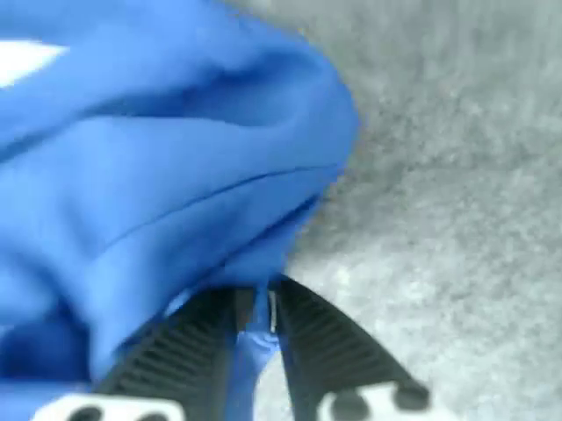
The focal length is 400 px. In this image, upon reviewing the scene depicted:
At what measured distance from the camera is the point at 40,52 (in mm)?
103

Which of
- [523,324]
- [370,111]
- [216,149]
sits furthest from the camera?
[523,324]

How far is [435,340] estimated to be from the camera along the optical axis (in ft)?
0.473

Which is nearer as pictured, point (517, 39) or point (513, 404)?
point (517, 39)

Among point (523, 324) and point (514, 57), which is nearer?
point (514, 57)

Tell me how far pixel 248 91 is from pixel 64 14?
0.050 metres

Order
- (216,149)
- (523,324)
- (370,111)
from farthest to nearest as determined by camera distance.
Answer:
(523,324), (370,111), (216,149)

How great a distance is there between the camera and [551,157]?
118 millimetres

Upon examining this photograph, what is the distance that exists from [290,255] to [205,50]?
0.068 m

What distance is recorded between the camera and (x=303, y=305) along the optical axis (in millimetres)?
110

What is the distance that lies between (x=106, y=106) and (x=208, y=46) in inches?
1.15

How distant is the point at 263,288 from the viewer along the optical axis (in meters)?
0.121

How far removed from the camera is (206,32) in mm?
96

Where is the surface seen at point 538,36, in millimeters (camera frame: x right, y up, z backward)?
(68, 46, -104)

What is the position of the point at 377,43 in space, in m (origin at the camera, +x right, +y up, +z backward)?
(0.026, 0.044, -0.105)

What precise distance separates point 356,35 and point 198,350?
0.291ft

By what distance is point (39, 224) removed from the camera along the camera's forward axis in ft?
0.330

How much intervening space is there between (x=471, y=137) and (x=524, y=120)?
0.015 m

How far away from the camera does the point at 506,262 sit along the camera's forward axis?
13.2cm

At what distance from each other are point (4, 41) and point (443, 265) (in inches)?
5.66

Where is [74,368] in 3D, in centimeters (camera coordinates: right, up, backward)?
(-5.7, -4.4, -11.1)

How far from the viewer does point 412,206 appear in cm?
12.4
